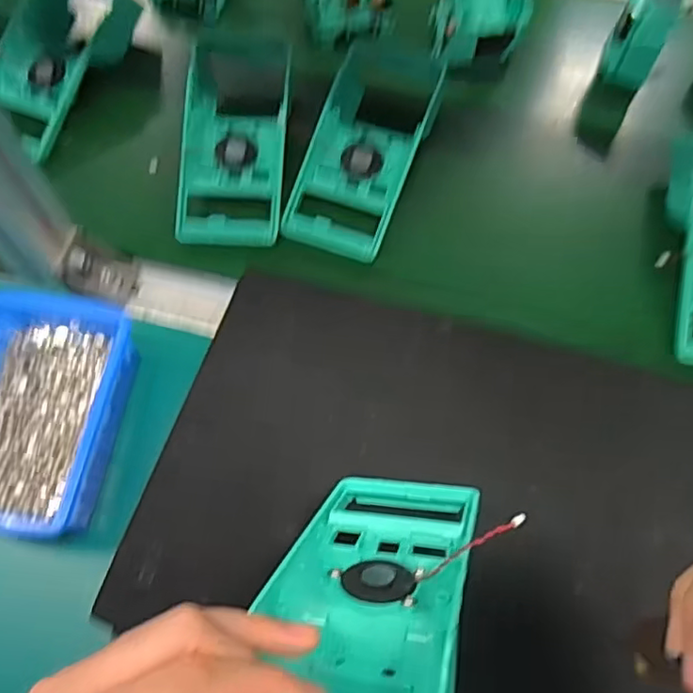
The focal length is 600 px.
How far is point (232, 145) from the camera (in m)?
0.461
